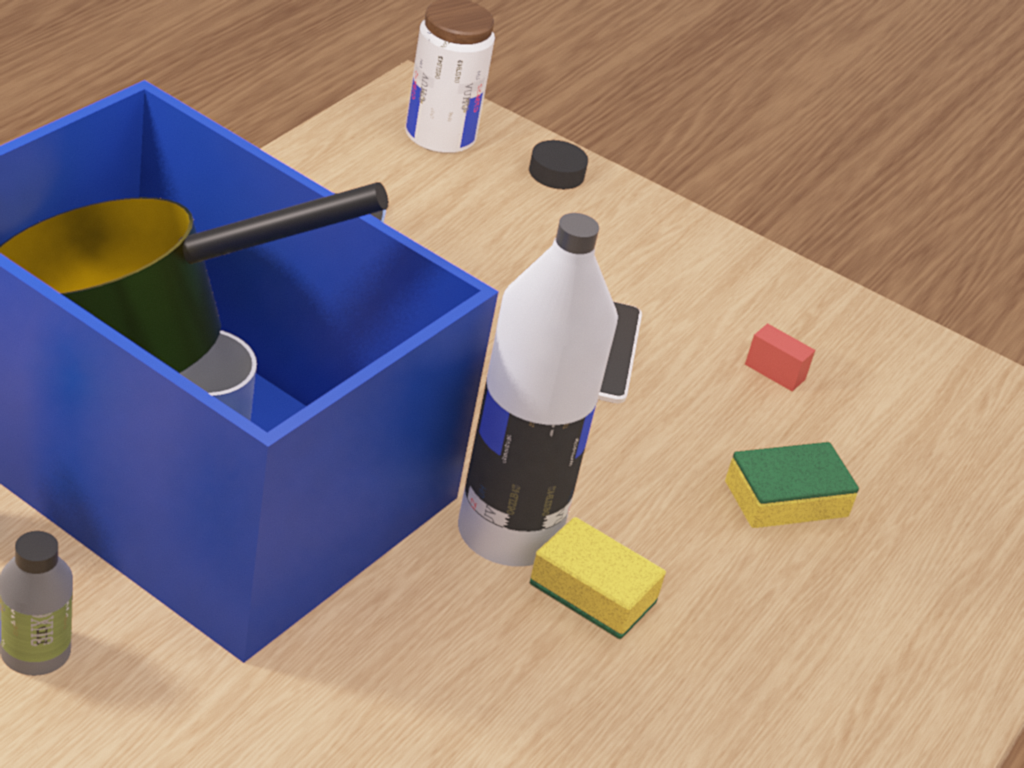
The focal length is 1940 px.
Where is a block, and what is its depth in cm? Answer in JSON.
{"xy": [779, 357], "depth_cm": 180.4}
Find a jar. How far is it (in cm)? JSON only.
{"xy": [450, 76], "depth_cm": 195.8}
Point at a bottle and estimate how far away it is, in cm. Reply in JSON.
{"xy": [36, 606], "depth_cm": 136.5}
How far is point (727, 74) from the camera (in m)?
3.61
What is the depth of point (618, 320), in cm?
184.0
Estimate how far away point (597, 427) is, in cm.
172.8
